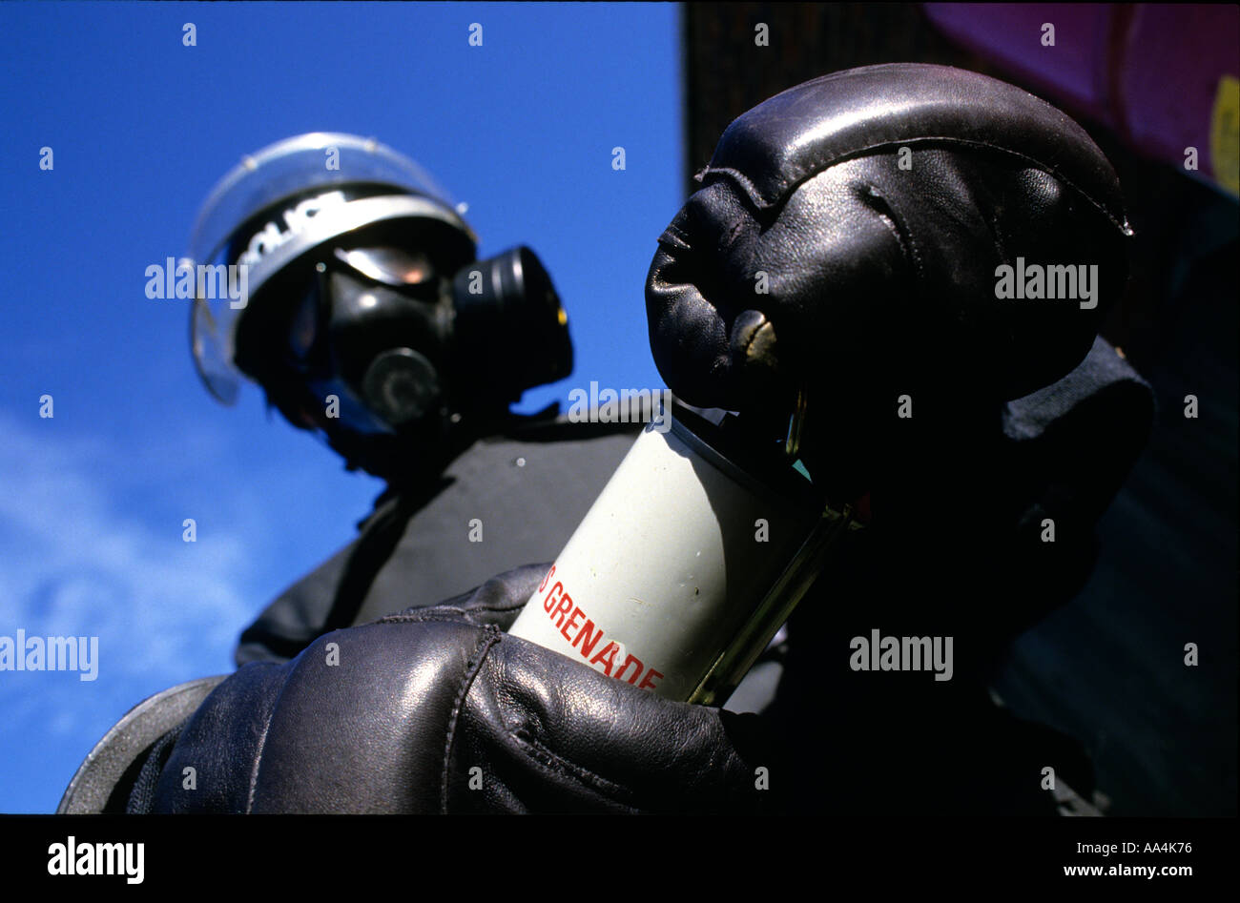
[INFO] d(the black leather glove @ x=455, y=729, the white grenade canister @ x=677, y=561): 0.086 metres
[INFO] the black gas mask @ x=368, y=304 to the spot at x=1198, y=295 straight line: 0.683 metres
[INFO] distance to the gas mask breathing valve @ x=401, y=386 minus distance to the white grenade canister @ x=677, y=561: 0.317 metres
